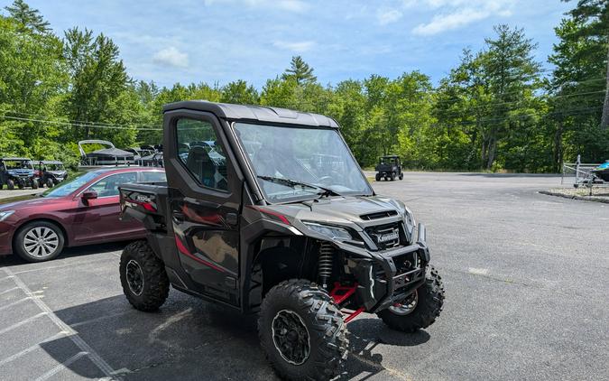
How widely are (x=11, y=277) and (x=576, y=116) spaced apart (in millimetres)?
48477

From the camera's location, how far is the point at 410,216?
3.31 m

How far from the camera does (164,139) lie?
11.8ft

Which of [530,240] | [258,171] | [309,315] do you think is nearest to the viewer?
[309,315]

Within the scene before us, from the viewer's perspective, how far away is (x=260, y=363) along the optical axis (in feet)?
10.1

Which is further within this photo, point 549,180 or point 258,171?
point 549,180

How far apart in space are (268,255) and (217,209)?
0.54 m

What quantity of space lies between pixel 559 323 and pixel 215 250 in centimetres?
337

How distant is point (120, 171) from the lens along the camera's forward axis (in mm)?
7289

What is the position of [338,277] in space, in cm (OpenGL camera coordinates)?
(27, -68, -301)

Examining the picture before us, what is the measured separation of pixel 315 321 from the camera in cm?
248

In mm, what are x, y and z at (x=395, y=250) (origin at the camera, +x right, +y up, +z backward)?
(657, -433, -2799)

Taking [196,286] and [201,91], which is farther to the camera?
[201,91]

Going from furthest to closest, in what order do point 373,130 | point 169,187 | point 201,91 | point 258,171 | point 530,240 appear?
point 201,91, point 373,130, point 530,240, point 169,187, point 258,171

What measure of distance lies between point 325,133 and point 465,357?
2.29m

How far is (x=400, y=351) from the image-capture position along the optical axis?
3.25 meters

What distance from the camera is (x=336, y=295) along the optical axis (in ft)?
9.86

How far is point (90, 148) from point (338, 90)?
5033 centimetres

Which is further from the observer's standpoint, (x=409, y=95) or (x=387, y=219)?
(x=409, y=95)

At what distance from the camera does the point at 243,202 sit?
293 cm

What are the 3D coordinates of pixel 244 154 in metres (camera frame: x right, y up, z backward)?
(-0.46, 0.28, -3.00)

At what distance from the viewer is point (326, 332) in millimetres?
2465

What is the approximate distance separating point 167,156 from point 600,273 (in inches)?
232
